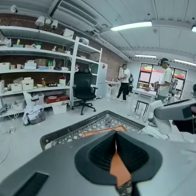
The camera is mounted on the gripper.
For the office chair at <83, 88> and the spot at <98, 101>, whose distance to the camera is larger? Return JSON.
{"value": "spot at <98, 101>"}
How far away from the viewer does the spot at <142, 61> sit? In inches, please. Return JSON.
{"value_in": 168.1}
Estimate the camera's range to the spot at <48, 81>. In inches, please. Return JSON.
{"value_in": 78.4}
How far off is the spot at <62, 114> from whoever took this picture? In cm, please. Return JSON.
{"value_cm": 170.2}
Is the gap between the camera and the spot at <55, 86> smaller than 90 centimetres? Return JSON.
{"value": false}
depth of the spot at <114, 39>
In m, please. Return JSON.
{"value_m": 2.662}
